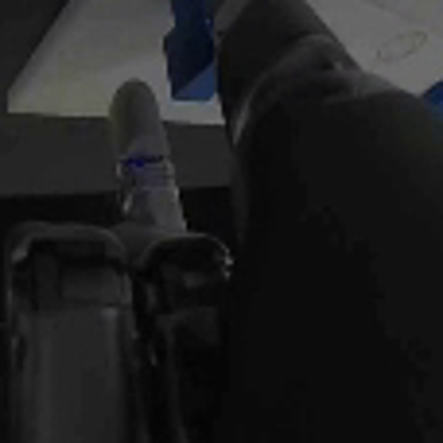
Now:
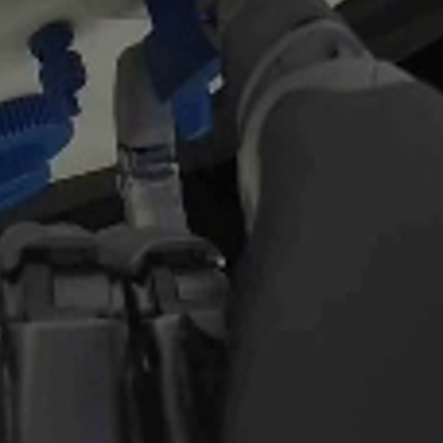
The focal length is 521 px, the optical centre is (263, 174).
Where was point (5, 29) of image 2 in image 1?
out of view
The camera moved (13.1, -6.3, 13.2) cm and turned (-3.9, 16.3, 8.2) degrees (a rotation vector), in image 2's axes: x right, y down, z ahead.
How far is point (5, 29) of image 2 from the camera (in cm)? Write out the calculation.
In image 1: out of view, so can't triangulate
Estimated depth ≈ 13.5 cm
